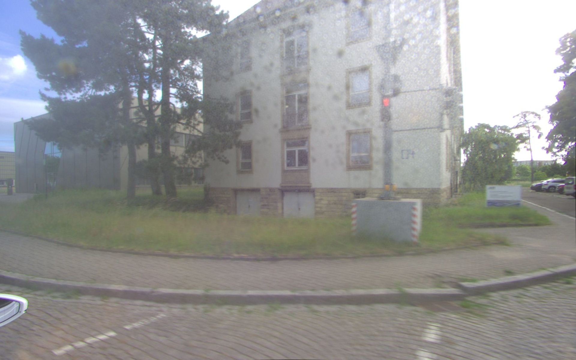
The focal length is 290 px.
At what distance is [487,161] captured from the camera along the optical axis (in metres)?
29.5

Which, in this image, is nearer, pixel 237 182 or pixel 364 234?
pixel 364 234

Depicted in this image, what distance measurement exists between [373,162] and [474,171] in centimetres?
2055

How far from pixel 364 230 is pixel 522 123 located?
8325cm

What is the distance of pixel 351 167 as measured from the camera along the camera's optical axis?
672 inches

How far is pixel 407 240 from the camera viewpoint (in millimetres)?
6373

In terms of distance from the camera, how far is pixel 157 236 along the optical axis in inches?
265

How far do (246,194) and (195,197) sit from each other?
533 centimetres

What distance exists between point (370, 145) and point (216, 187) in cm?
1209

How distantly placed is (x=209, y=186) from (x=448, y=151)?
17.4 meters

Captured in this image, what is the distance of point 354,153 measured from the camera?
19697mm

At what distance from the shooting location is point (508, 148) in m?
28.3

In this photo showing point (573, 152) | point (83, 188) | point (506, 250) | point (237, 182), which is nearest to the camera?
point (506, 250)

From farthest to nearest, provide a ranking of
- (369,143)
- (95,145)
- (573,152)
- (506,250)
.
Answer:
1. (573,152)
2. (369,143)
3. (95,145)
4. (506,250)

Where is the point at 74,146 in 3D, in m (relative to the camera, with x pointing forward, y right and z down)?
(13.42, -9.75, -1.69)

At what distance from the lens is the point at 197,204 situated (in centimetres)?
2153

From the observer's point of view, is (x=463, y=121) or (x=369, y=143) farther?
(x=369, y=143)

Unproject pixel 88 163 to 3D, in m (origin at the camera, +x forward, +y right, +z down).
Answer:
(33.13, -22.46, -2.43)

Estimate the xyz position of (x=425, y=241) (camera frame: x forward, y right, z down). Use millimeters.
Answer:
(6625, 3083, 1216)

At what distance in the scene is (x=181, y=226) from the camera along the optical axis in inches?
273

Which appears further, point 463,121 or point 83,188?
point 83,188

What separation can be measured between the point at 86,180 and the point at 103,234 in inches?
1235

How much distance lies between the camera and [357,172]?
17.0 m
